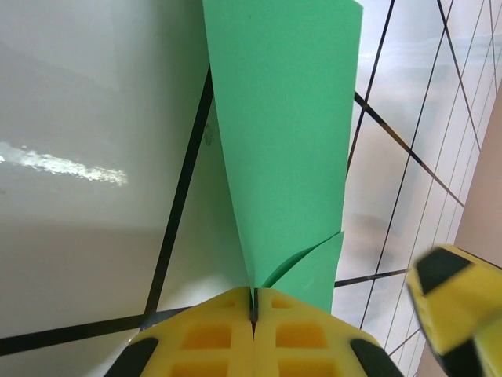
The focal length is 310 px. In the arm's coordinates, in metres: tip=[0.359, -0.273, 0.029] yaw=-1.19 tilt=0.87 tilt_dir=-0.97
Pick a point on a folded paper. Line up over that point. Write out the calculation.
Folded paper: at (286, 133)
Spot straight below the gripper: (213, 280)
Error right in the image ≈ 0.029 m
Error up in the image ≈ 0.046 m
Image right, in the arm's axes = (cos(yaw), sin(yaw)) = (cos(-1.19), sin(-1.19)) = (0.372, -0.928)
Image up, in the arm's axes = (-sin(yaw), cos(yaw)) = (0.928, 0.372)
Move = error right · image right + error up · image up = 0.029 · (0.372, -0.928) + 0.046 · (0.928, 0.372) = (0.053, -0.010) m
Goal = tip + move = (0.359, -0.273) + (0.053, -0.010) = (0.412, -0.283) m
Distance to move = √(0.053² + (-0.010)²) = 0.054 m
Lined up to begin with (within 0.02 m)? 0.054 ≥ 0.02, so no
